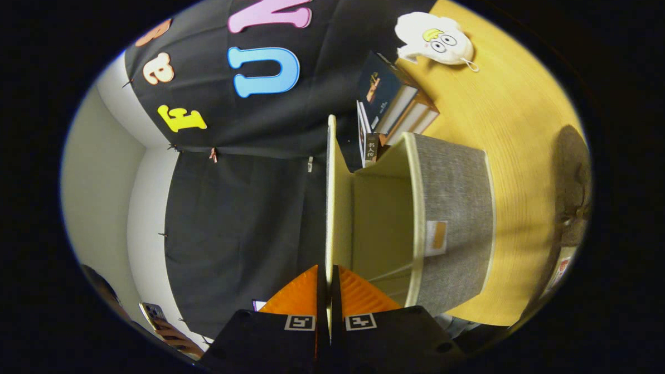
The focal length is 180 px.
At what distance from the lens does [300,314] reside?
0.067 meters

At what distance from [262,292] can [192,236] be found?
2.048 feet

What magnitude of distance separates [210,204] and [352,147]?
100.2 cm

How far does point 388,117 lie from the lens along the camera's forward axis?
14.05 inches

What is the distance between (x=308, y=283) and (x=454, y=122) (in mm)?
390

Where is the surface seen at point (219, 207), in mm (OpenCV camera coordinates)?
(-724, 149, 1014)

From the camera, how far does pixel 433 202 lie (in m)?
0.157

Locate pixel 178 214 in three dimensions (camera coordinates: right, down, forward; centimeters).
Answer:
(-109.6, 22.0, 94.6)

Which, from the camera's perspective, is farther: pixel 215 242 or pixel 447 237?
pixel 215 242

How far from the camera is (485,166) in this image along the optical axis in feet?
0.638

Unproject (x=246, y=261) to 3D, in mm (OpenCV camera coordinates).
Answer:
(-507, 504, 912)

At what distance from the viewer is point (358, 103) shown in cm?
52.7

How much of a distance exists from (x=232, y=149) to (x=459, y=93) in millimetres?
1302

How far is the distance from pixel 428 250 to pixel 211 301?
132.5 cm

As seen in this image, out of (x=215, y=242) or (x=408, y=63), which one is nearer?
(x=408, y=63)

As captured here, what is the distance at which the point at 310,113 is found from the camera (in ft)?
2.763

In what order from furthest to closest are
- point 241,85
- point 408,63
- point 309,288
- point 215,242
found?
point 215,242 → point 241,85 → point 408,63 → point 309,288

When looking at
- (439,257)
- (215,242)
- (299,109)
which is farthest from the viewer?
(215,242)

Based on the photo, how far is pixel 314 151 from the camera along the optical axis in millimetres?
1145

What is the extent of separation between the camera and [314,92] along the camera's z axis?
2.338 ft

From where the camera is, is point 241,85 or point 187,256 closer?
point 241,85

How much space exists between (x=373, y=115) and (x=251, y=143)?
0.928 meters

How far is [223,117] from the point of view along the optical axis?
0.838 m
